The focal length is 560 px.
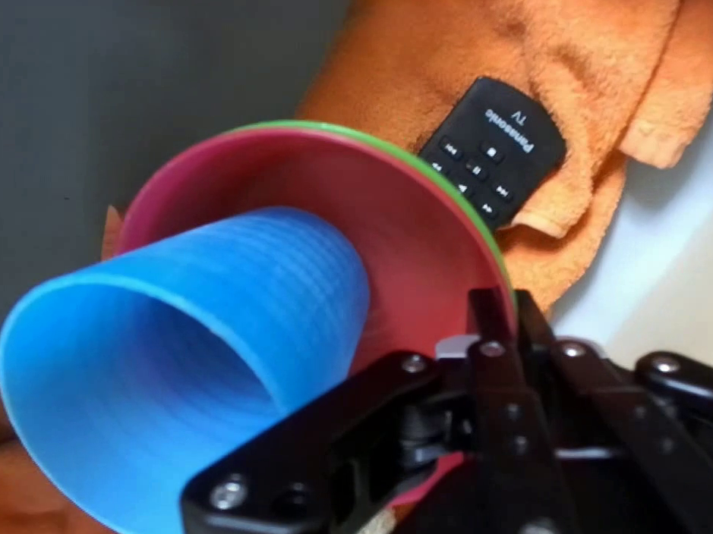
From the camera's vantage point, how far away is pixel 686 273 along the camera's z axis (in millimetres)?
245

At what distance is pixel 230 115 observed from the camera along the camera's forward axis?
302mm

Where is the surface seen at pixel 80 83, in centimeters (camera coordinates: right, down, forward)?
(-15.1, -10.1, 31.8)

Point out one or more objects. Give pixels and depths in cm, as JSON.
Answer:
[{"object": "orange cloth", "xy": [399, 61], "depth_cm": 23.7}]

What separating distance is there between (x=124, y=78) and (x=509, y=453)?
0.302 metres

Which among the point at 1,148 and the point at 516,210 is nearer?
the point at 516,210

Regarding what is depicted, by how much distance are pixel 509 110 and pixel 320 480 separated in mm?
187

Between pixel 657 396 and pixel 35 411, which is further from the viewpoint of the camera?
pixel 35 411

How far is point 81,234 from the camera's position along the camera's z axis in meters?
0.348

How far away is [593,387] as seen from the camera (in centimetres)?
10.3

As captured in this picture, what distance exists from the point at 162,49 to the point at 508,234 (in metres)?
0.206

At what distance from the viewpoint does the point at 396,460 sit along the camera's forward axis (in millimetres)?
123

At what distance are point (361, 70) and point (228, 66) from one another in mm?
90

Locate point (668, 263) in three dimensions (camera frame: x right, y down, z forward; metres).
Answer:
(0.154, -0.002, 0.265)

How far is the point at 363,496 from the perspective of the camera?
0.349 ft

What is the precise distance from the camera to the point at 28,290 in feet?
1.213

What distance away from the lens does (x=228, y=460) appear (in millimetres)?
93

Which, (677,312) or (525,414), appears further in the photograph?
(677,312)
